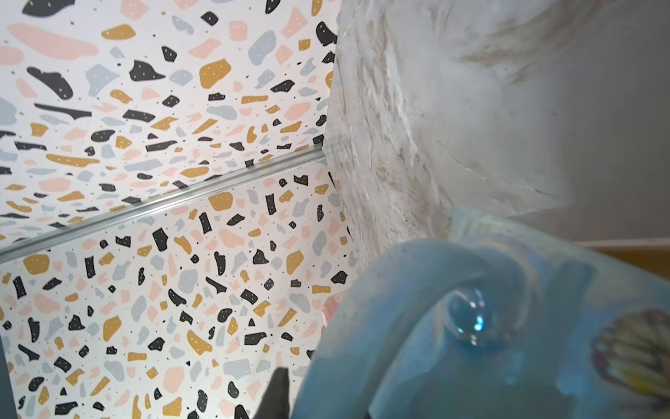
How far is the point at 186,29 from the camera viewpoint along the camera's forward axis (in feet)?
1.15

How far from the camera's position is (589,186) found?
0.445 ft

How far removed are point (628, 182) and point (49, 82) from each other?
541mm

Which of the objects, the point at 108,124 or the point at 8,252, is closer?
the point at 108,124

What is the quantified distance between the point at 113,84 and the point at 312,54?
0.960ft

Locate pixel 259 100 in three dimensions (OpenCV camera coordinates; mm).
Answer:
(-141, -188, 531)

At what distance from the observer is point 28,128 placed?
1.288 ft

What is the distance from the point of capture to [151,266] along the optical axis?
0.74 meters

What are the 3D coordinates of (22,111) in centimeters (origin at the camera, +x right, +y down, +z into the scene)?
(-42.6, -12.5, 36.5)

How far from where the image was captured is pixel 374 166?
1.335 feet

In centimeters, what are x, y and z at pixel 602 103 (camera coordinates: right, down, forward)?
(10.2, -3.8, 12.2)

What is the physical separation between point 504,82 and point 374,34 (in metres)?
0.17

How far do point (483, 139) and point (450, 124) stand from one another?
33mm

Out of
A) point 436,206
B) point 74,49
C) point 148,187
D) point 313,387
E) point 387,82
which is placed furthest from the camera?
point 148,187

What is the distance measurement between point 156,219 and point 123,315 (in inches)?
9.71

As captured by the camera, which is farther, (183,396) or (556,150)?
(183,396)

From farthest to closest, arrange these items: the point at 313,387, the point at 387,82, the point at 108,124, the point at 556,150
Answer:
the point at 108,124 → the point at 387,82 → the point at 556,150 → the point at 313,387

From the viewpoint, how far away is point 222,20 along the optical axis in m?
0.36

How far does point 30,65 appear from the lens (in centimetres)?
31.5

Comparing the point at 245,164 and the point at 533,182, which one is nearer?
the point at 533,182

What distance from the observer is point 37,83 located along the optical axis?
338 millimetres

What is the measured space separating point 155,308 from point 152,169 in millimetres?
354

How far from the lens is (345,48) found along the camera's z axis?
1.256 ft
